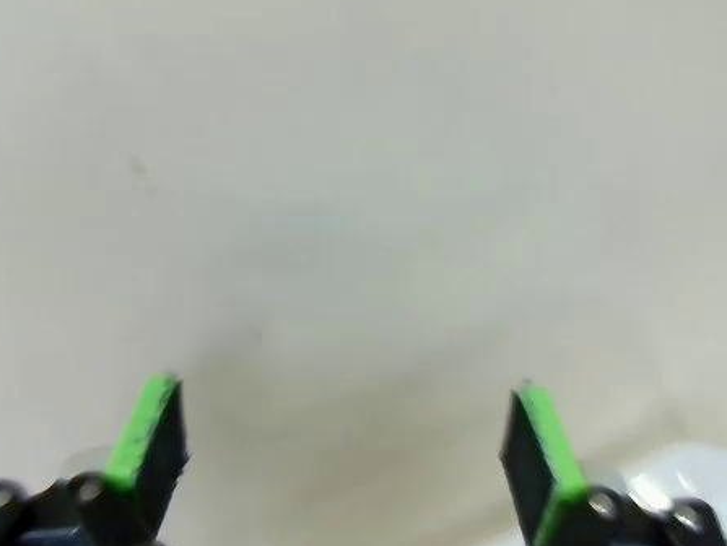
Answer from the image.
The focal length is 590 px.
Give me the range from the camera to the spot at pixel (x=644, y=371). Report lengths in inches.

9.6 in

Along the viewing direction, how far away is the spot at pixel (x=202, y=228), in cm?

24.7 cm

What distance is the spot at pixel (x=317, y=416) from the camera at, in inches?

9.8 in

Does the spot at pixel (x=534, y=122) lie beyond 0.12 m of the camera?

yes

